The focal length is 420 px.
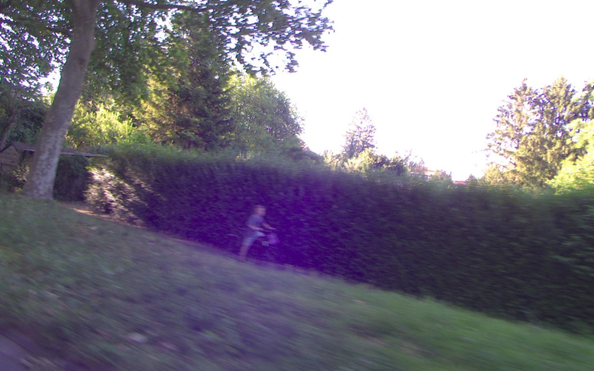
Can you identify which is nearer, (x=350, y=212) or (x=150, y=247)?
(x=150, y=247)

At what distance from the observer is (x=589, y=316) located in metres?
7.99

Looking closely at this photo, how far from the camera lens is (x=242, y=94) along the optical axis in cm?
6721

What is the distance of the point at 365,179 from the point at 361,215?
1.33m

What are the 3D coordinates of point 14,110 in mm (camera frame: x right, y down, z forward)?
(-16654, -4250, 25136)

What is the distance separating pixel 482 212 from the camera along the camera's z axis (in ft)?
30.8

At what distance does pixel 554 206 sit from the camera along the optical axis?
854 centimetres

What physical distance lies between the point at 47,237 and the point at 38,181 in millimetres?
4890

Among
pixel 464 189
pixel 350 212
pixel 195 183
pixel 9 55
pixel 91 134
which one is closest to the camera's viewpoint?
pixel 464 189

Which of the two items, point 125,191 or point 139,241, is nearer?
point 139,241

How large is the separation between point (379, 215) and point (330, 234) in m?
1.36

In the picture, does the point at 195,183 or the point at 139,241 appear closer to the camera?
the point at 139,241

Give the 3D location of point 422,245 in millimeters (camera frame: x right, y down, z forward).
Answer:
(2935, 1356, 9710)

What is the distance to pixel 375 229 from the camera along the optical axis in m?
10.4

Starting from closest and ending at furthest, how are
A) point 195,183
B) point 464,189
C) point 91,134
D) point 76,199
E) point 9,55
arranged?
point 464,189
point 195,183
point 76,199
point 9,55
point 91,134

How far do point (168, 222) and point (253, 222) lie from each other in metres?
5.35

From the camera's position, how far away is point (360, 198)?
1076 cm

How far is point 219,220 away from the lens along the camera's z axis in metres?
12.8

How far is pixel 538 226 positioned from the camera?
856 centimetres

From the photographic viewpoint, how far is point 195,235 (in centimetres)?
1348

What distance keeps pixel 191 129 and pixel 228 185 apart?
1054 inches

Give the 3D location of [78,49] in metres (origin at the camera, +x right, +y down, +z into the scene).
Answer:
(-5.86, -3.51, 11.43)

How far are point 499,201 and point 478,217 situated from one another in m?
0.67
